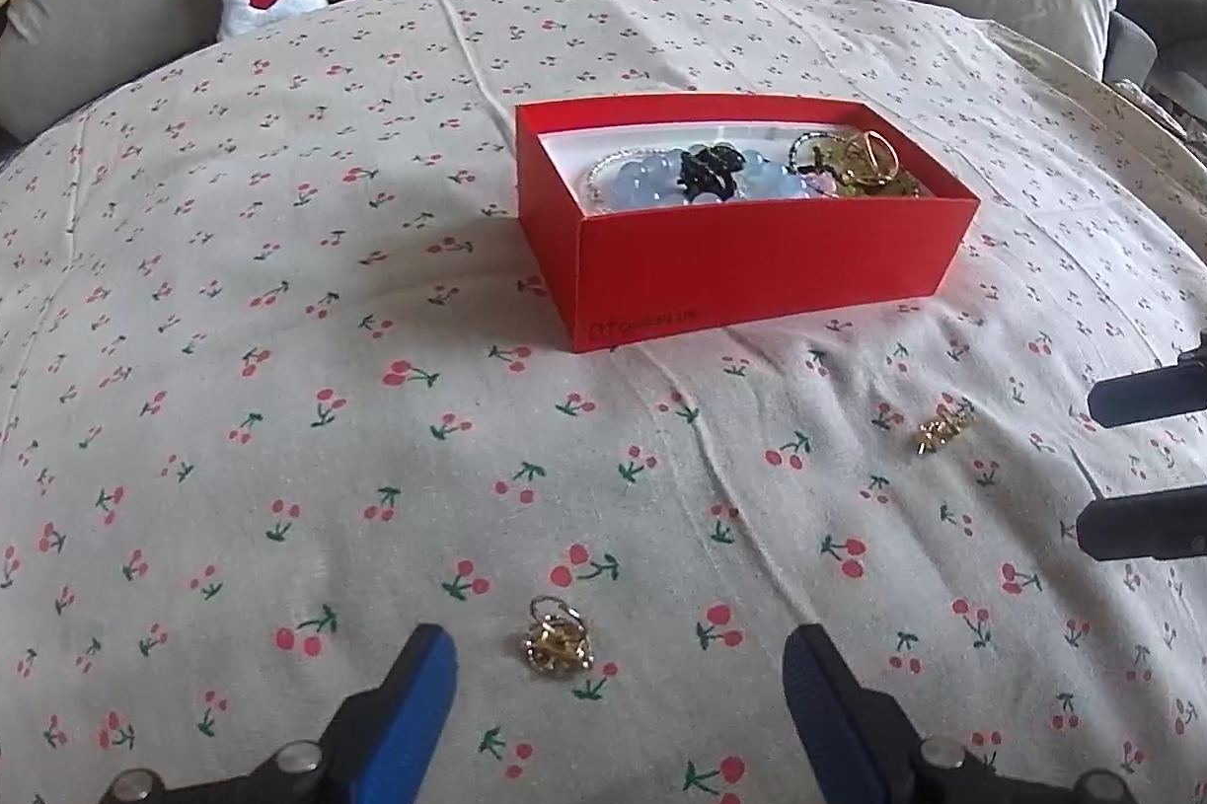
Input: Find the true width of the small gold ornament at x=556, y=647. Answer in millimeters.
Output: Just about 17 millimeters.
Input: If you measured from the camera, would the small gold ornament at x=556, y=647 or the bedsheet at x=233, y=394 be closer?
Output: The small gold ornament is closer to the camera.
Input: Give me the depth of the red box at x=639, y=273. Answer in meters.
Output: About 0.188 meters.
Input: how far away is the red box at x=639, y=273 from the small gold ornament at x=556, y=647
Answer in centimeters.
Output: They're about 11.8 centimeters apart.
